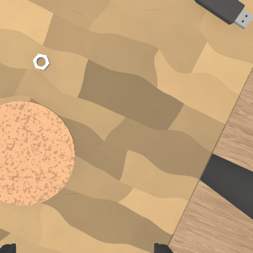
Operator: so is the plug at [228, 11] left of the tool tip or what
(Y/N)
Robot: N
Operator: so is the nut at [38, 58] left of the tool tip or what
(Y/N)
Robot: Y
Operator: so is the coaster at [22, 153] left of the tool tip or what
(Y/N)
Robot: Y
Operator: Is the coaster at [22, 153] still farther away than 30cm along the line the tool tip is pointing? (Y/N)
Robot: N
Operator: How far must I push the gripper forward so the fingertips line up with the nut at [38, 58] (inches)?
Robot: 6.1in
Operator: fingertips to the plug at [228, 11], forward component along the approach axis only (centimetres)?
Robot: 15.0cm
